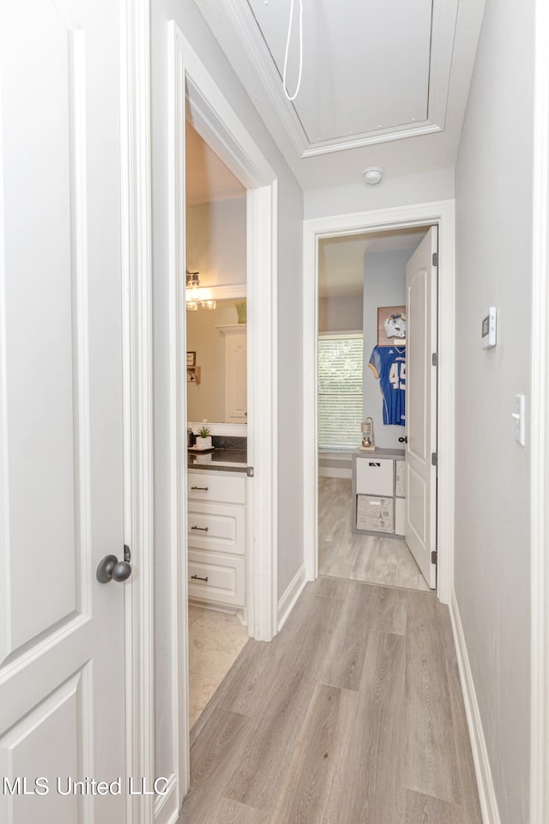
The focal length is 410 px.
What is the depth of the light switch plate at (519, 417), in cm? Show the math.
Opposite edges: (519, 394), (519, 444)
Actual span ≈ 12.0 cm
Span in the image = 444 − 394 = 50 px
Depth = focal length × actual span ÷ span in the image = 410 × 12.0 ÷ 50 = 98.4 cm
